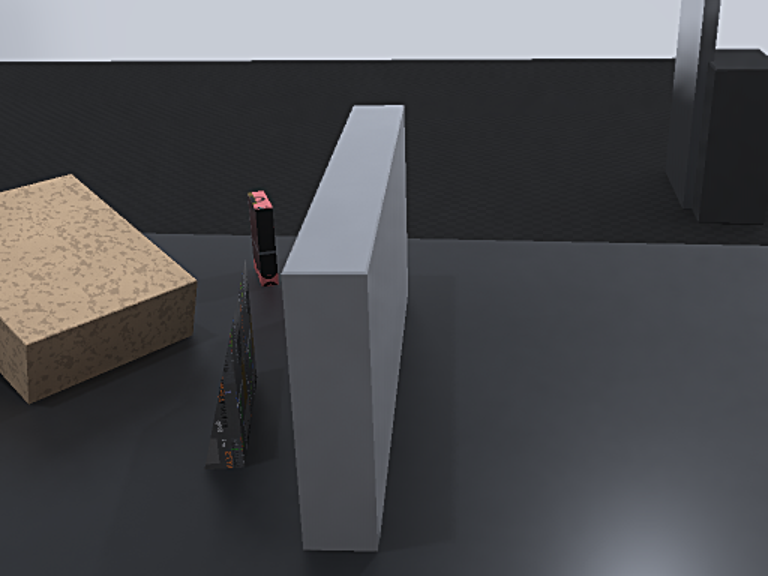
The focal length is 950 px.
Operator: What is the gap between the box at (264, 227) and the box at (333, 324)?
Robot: 5.7 centimetres.
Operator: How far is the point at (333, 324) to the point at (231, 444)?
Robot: 11.9 centimetres.
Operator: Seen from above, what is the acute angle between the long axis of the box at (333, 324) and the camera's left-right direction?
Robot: 86°.
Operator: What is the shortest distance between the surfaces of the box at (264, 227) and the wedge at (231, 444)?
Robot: 12.0 centimetres.
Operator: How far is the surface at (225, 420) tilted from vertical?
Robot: 0°.
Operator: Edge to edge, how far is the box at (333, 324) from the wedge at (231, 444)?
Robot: 3.6 centimetres.
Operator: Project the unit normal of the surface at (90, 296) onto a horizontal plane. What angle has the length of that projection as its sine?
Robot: 17°.
